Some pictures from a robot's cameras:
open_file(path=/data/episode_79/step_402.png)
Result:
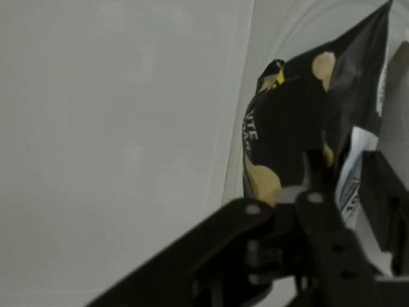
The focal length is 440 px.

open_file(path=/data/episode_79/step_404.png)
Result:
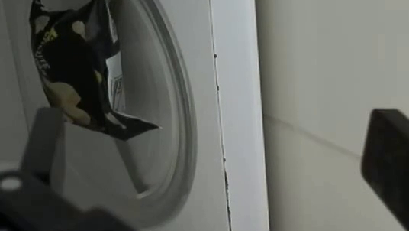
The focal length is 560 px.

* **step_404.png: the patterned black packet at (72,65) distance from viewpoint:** 426 millimeters
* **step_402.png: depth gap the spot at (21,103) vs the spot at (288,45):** 62 millimeters
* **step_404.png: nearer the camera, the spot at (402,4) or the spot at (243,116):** The spot at (402,4)
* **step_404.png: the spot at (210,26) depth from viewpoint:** 369 millimeters
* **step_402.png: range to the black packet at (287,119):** 200 millimeters
